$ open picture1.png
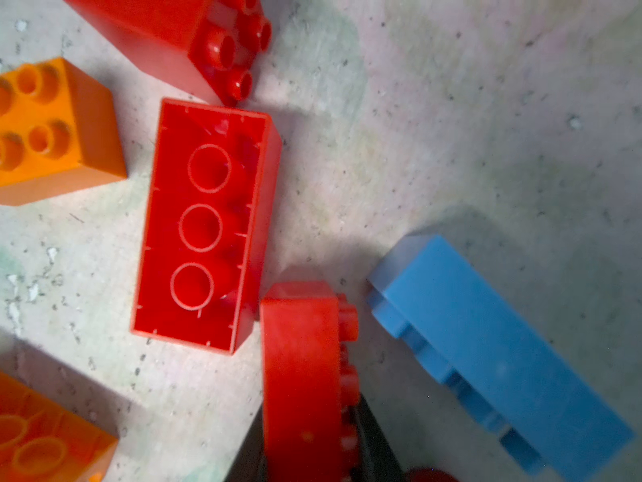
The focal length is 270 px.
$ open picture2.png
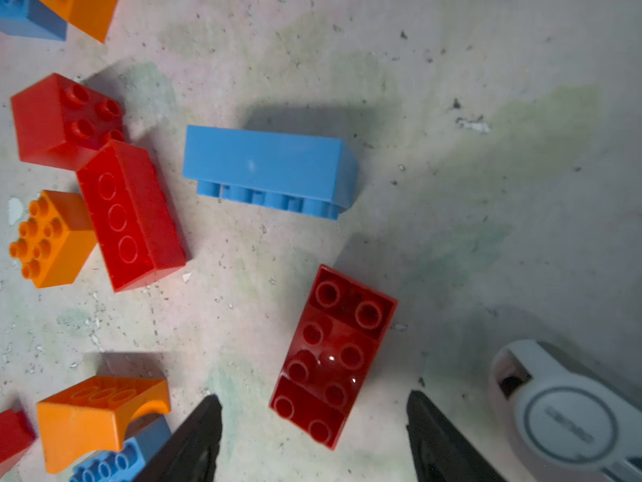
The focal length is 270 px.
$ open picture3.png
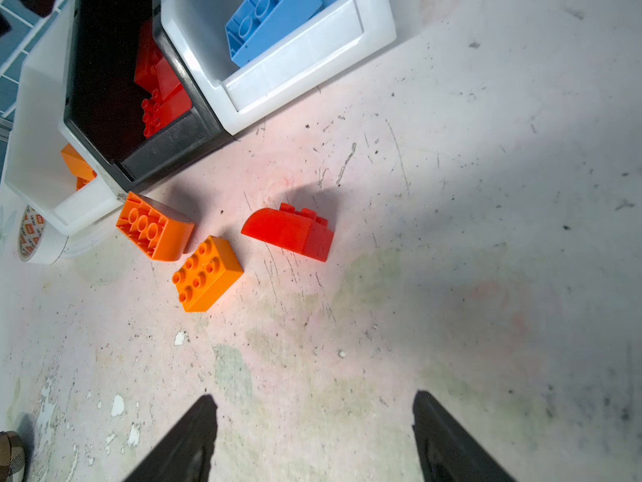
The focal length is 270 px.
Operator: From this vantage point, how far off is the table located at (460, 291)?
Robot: ~0.141 m.
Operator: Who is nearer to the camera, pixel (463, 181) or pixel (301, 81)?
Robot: Pixel (463, 181).
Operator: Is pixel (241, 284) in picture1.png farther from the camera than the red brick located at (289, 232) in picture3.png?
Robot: No.
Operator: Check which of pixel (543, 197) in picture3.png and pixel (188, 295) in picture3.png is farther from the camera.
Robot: Pixel (188, 295) in picture3.png.
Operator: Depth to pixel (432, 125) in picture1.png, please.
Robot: ~0.097 m.
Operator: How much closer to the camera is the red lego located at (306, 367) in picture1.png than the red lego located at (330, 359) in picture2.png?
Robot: 0.043 m.
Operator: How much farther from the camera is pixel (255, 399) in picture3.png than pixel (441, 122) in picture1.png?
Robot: 0.083 m.
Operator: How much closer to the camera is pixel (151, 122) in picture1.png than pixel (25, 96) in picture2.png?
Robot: 0.035 m.
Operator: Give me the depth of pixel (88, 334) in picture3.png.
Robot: ~0.287 m.
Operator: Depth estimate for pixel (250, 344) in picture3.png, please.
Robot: ~0.191 m.
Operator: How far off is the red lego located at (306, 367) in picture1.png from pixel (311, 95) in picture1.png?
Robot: ~0.084 m.
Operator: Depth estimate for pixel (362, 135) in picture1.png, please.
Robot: ~0.097 m.
